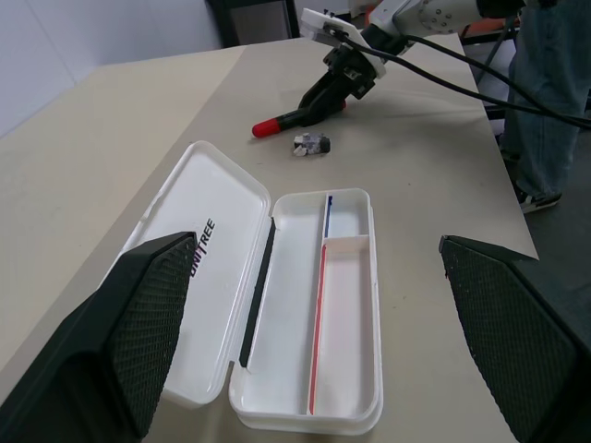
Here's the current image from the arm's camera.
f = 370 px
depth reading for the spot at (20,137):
0.61 m.
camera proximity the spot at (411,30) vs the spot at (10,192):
The spot at (411,30).
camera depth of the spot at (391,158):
0.37 m.
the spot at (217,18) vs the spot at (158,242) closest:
The spot at (158,242).
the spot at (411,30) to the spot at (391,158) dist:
0.15 m.
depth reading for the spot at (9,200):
0.46 m.
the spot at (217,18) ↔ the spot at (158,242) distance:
1.29 m.
